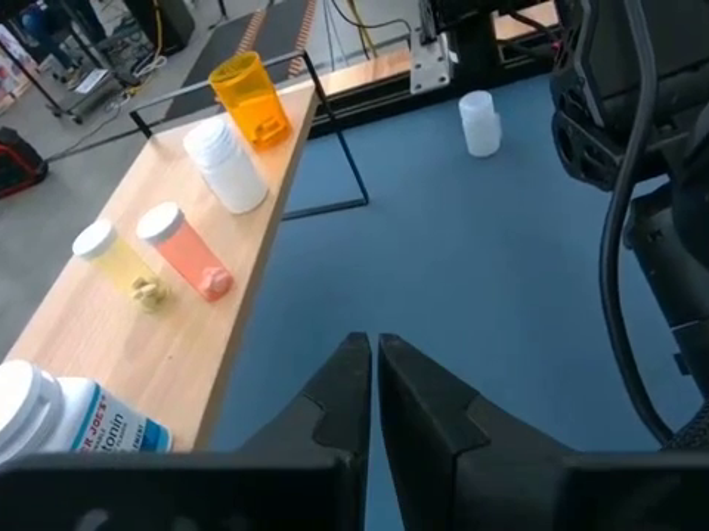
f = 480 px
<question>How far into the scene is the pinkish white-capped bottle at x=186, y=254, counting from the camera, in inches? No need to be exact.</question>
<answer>11 inches</answer>
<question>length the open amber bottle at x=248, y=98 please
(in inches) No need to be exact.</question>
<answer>3 inches</answer>
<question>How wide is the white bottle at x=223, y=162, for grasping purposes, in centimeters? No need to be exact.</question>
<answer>3 centimeters</answer>
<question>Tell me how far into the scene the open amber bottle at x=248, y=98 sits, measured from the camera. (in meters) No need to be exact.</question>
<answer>0.37 meters</answer>
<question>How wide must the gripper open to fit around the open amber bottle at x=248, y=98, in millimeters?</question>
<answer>41 millimeters</answer>
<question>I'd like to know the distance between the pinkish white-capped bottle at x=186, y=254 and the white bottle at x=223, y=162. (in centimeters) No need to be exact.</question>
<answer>8 centimeters</answer>
